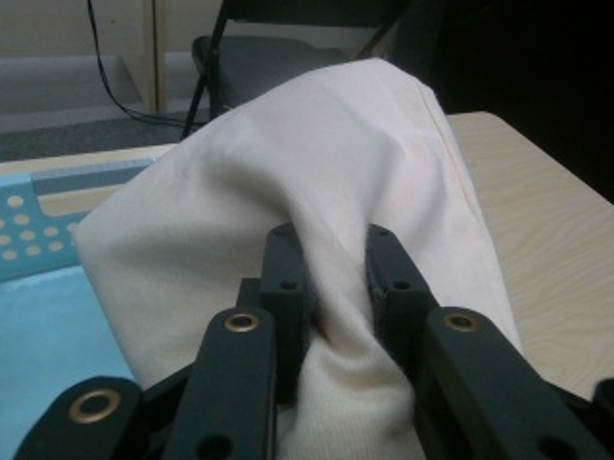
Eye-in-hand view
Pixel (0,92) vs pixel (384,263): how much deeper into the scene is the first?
~136 centimetres
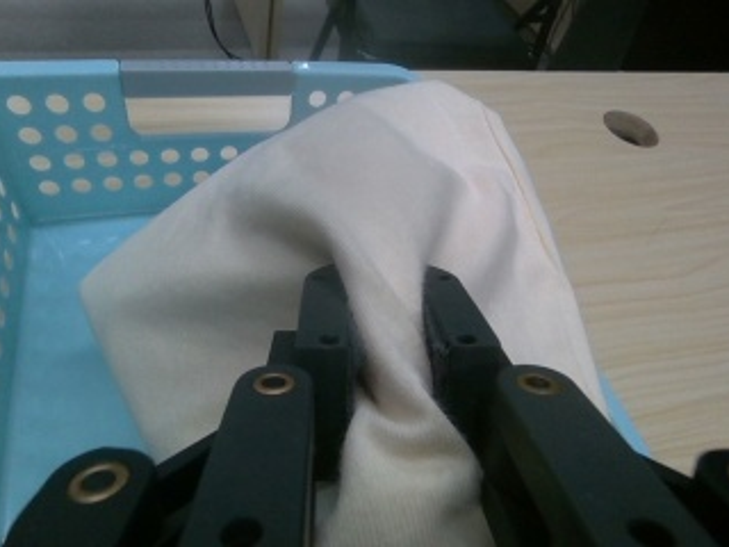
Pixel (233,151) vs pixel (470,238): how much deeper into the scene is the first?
~12 centimetres
